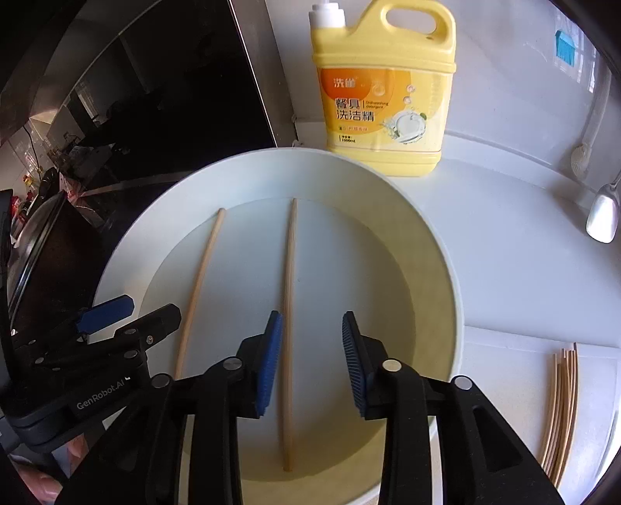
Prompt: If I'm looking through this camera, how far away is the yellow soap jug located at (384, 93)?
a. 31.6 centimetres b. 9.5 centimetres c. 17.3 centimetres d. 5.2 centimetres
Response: c

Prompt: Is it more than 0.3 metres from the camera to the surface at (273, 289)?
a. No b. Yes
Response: a

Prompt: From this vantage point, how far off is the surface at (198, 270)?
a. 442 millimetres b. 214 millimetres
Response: b

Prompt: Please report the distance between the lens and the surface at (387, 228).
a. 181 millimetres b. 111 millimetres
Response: a

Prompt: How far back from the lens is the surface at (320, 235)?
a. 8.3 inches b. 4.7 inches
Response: a

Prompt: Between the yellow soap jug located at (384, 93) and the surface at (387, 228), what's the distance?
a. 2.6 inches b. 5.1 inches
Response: b

